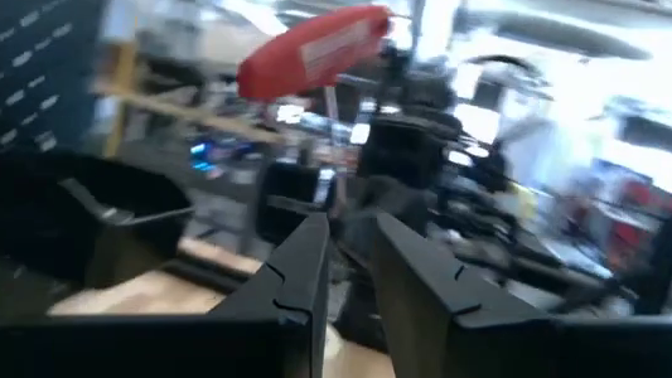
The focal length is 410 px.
1. distance camera the handle
In centimeters, please. No need to be exact. Say it as you would aloud.
Sixteen centimetres.
2. The handle sits on which side of the fingers, left or right?
Left.
